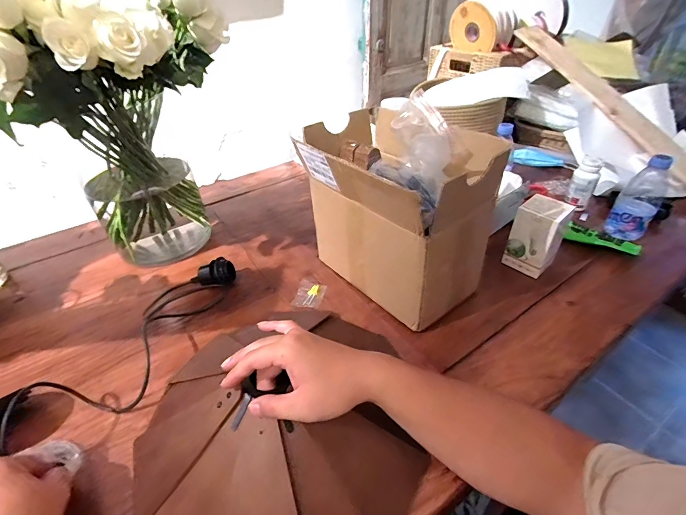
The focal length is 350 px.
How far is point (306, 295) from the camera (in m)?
0.605
